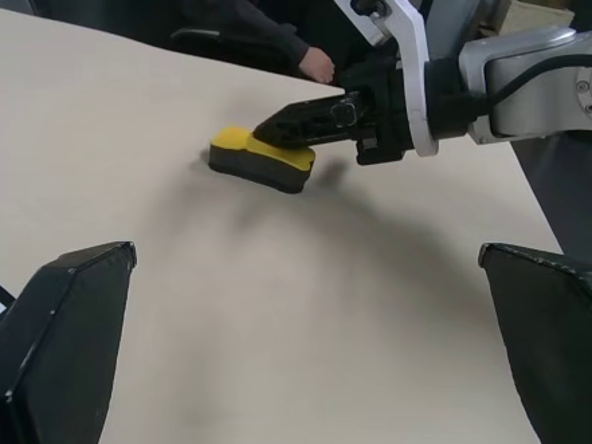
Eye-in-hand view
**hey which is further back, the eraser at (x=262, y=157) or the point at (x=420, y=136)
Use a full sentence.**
In terms of distance to the camera, between the eraser at (x=262, y=157) and the point at (x=420, y=136) the larger belongs to the eraser at (x=262, y=157).

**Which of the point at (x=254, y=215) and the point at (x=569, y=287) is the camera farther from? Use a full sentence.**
Of the point at (x=254, y=215) and the point at (x=569, y=287), the camera is farther from the point at (x=254, y=215).

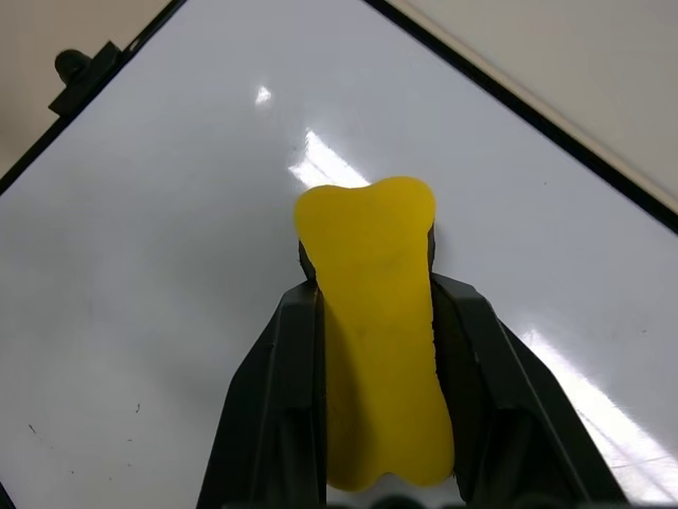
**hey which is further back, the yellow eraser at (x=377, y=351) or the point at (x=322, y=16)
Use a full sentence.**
In terms of distance to the camera, between the yellow eraser at (x=377, y=351) and the point at (x=322, y=16) the larger belongs to the point at (x=322, y=16).

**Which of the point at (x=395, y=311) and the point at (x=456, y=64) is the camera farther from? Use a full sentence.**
Of the point at (x=395, y=311) and the point at (x=456, y=64), the camera is farther from the point at (x=456, y=64).

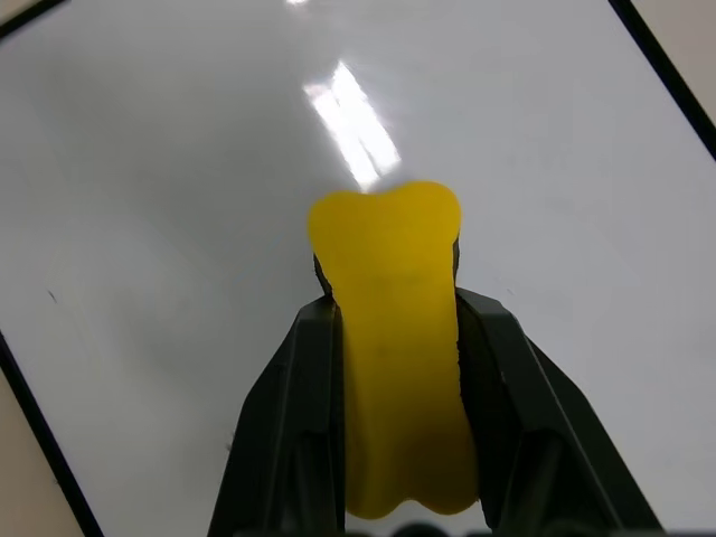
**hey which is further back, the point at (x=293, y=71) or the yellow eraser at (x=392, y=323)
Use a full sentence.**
In terms of distance to the camera, between the point at (x=293, y=71) and the yellow eraser at (x=392, y=323) the larger belongs to the point at (x=293, y=71).

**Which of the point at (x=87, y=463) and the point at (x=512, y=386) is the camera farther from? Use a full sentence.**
Of the point at (x=87, y=463) and the point at (x=512, y=386), the camera is farther from the point at (x=87, y=463).

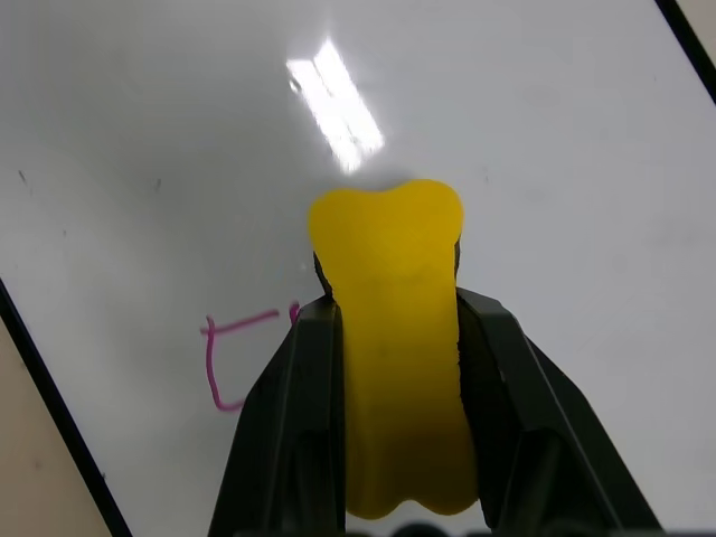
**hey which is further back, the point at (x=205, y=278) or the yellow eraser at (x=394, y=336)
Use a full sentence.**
In terms of distance to the camera, between the point at (x=205, y=278) and the yellow eraser at (x=394, y=336) the larger belongs to the point at (x=205, y=278).

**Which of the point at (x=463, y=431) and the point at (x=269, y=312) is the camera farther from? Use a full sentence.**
Of the point at (x=463, y=431) and the point at (x=269, y=312), the camera is farther from the point at (x=269, y=312).

